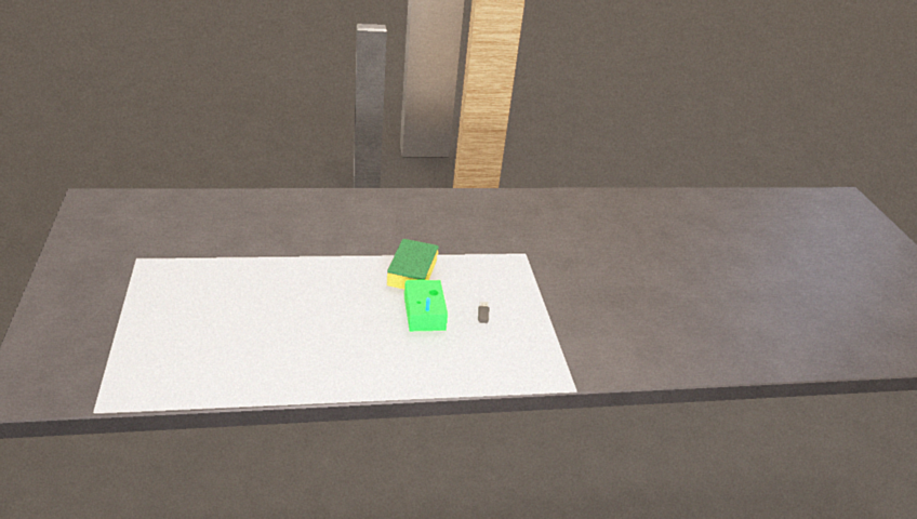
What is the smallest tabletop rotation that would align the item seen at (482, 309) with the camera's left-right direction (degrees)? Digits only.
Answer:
88
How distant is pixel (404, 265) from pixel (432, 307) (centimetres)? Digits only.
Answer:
10.2
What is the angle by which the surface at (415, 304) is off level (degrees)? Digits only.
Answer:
0
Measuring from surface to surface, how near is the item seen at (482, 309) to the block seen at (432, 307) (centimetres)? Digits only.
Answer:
4.6
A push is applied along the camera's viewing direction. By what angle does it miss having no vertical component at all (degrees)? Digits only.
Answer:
35
